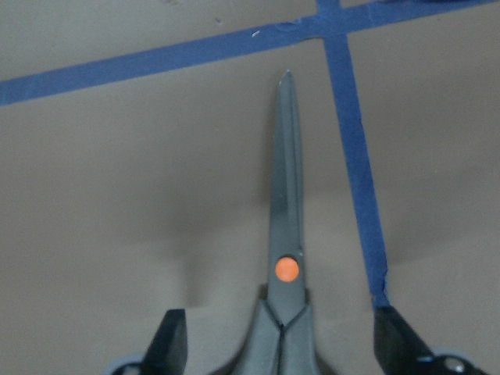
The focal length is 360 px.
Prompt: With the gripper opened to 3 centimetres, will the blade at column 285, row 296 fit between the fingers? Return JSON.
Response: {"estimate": true}

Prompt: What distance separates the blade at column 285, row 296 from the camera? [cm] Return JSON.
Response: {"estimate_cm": 15.8}

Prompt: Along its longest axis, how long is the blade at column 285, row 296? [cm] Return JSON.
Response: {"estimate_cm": 10.8}

